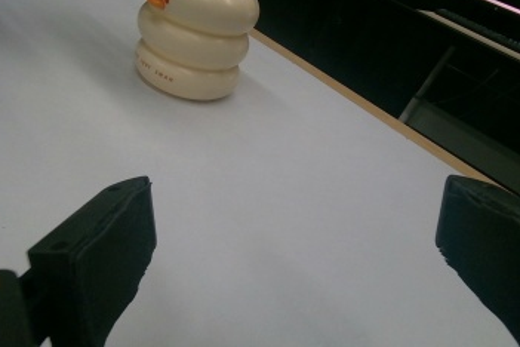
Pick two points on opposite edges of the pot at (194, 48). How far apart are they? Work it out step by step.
Actual span ≈ 10.1 cm
Opposite edges: (137, 45), (248, 45)
Span in pixels = 248 - 137 = 111 px
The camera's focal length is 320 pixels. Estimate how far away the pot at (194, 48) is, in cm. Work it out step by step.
Distance = focal length × actual span / span in pixels = 320 × 10.1 / 111 = 29.1 cm
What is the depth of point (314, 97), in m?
0.42
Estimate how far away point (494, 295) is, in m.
0.07
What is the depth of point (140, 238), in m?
0.08
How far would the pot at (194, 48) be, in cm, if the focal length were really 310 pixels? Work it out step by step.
Distance = focal length × actual span / span in pixels = 310 × 10.1 / 111 = 28.2 cm
